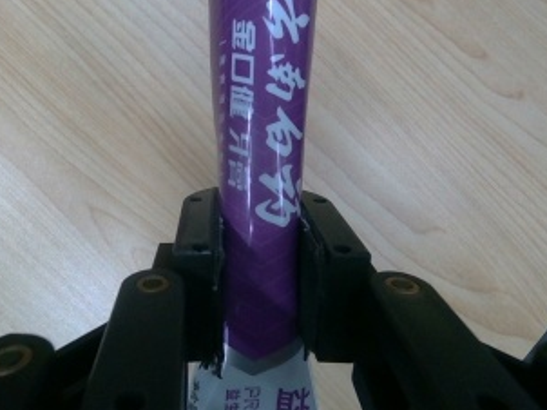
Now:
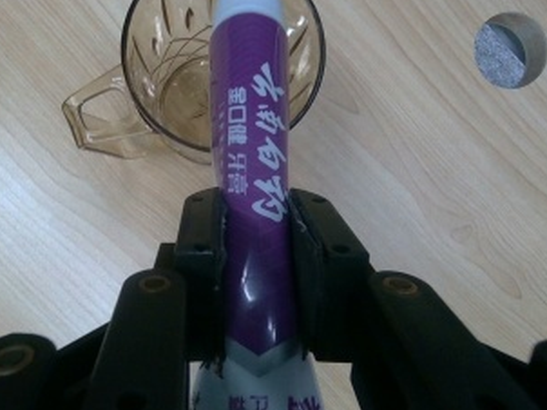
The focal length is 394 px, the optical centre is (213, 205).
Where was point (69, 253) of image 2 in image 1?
out of view
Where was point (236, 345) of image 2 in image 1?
moved
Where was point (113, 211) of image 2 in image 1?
out of view
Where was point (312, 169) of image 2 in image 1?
out of view
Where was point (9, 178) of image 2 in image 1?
out of view
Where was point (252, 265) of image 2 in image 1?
moved
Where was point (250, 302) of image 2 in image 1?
moved
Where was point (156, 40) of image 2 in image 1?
out of view
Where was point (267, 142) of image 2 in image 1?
moved
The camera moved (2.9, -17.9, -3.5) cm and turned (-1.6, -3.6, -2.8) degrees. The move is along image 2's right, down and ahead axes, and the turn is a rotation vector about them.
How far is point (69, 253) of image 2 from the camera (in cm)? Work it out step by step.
Match in image 1: out of view, so can't triangulate
Depth by eye ≈ 24.4 cm
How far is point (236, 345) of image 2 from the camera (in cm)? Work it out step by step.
Match in image 1: it moved, so can't triangulate
Depth by eye ≈ 8.7 cm
